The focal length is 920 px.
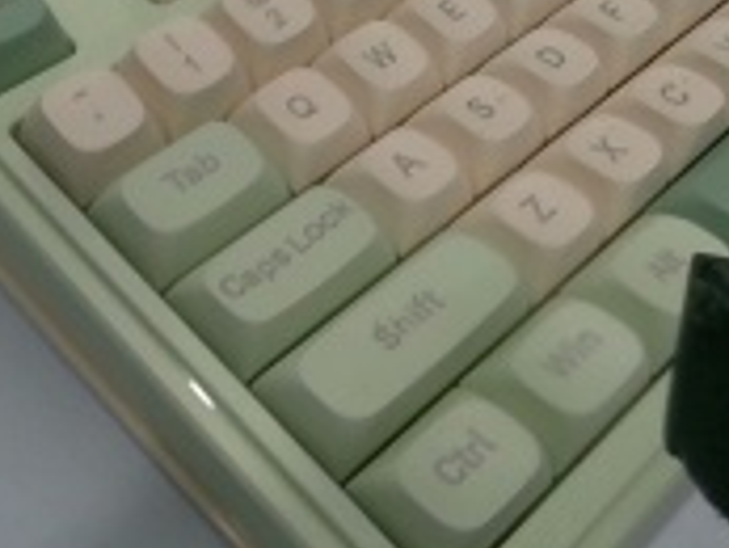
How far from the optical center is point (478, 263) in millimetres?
139

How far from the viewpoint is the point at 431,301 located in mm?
134

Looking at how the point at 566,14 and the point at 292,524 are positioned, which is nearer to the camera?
the point at 292,524

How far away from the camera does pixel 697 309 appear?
0.09 metres

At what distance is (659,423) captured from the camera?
0.14 meters

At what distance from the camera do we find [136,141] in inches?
5.46

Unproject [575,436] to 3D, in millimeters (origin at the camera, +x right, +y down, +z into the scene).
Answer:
(27, 22, 130)

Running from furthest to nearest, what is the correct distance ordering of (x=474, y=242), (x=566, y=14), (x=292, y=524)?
1. (x=566, y=14)
2. (x=474, y=242)
3. (x=292, y=524)

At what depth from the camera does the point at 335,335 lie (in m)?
0.13

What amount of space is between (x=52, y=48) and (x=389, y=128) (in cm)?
5.9

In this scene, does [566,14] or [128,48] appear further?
[566,14]

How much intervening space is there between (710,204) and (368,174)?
5.4 cm

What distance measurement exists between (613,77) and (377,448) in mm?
86

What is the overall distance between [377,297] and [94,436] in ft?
0.17

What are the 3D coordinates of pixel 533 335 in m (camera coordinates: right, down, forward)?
(0.023, 0.009, 0.136)

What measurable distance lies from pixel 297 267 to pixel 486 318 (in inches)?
1.09

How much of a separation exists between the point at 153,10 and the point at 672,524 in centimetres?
12.1

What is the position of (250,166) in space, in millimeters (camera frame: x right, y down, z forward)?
(-18, -17, 140)

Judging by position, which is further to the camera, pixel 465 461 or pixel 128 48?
pixel 128 48

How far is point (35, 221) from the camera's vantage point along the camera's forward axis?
0.13 m

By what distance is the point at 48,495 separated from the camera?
0.14 m

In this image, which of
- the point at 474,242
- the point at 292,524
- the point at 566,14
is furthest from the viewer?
the point at 566,14

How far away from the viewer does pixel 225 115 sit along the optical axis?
0.15 metres
